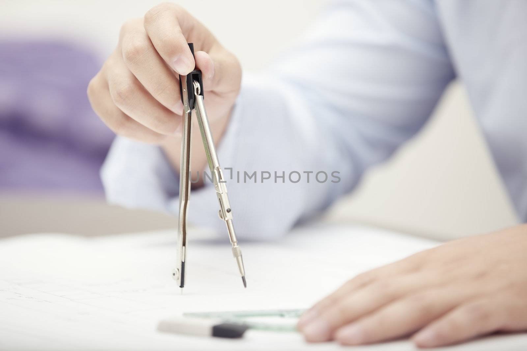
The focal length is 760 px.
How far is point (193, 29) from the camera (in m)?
0.49
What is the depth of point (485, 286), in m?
0.38
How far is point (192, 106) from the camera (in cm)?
43.5
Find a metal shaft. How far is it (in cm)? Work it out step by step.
Location: (184, 193)
Edges: (180, 287), (186, 95)
Apparent size = sqrt((186 - 180)**2 + (287 - 95)**2) = 192 px
Actual size ~ 11.0 cm
Depth = focal length * actual size / apparent size = 760 * 11.0 / 192 = 43.5 cm
